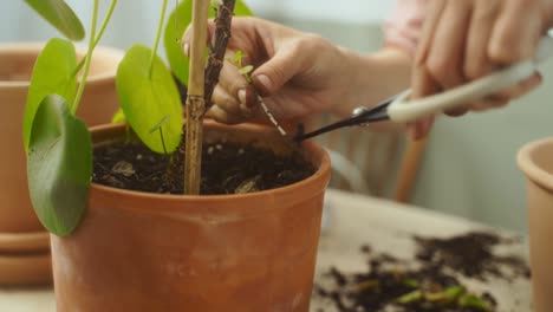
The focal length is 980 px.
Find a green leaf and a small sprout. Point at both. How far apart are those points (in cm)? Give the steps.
Green leaf: at (59, 166), depth ≈ 59.7 cm
Small sprout: at (249, 80), depth ≈ 68.8 cm
Gap across the image ≈ 12.8 cm
Depth gap = 68.8 - 59.7 = 9.1 cm
Distance = √(gap across the image² + depth gap²) = √(12.8² + 9.1²) = 15.7 cm
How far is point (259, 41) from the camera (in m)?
0.801
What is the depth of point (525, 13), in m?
0.600
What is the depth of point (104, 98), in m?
0.805
